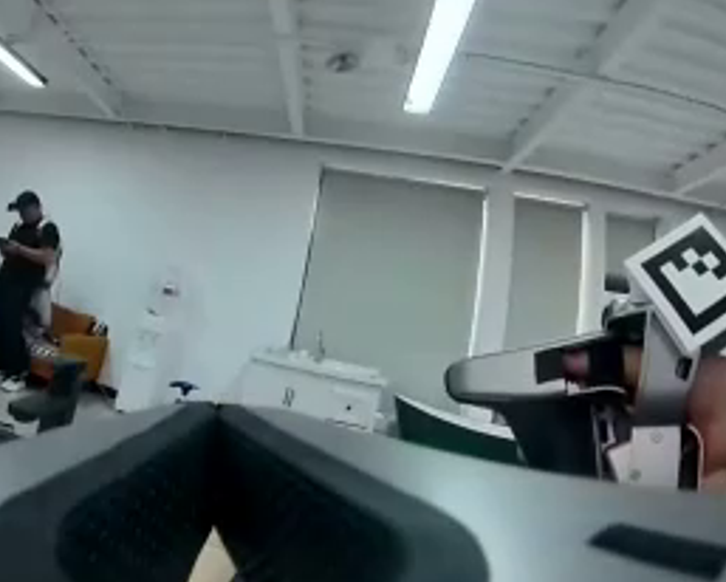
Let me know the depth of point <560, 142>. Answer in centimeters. 264 centimeters
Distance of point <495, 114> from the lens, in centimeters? 237 centimeters
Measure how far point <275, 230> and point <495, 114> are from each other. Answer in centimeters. 146 centimeters
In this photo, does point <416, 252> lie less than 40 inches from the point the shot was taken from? no
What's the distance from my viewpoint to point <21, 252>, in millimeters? 1764 millimeters
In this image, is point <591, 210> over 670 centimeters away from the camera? no
